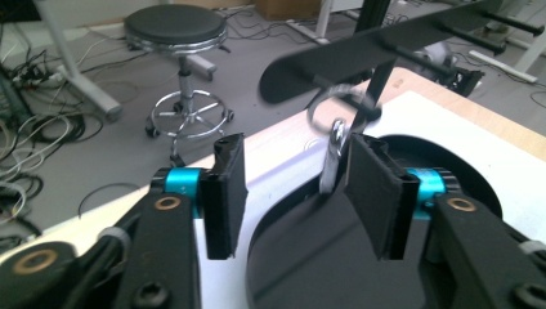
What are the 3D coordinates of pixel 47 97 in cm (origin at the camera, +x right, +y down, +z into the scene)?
(-109.9, -28.0, 134.7)

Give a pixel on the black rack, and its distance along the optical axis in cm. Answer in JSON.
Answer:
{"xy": [361, 54], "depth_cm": 15.2}

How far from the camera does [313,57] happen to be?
13.0 cm

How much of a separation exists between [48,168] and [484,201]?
133.9 centimetres

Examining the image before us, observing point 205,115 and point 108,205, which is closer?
point 108,205

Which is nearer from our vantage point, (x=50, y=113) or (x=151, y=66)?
(x=50, y=113)

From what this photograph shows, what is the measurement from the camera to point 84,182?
3.419 ft

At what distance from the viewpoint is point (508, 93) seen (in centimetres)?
193.1

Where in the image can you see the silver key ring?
(335, 112)

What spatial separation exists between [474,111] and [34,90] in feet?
5.85

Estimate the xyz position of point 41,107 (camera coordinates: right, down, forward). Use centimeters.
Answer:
(-107.7, -22.0, 129.1)

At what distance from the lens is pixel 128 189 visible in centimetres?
103.7

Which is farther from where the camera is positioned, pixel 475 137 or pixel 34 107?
pixel 34 107

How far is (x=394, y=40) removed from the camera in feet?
0.54

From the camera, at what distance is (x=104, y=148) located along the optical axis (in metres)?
1.17

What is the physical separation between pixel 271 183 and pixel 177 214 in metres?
0.26

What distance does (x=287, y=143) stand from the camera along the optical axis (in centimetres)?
38.9

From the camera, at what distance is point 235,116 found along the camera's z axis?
4.619ft

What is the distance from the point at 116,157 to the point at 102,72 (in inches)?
27.40
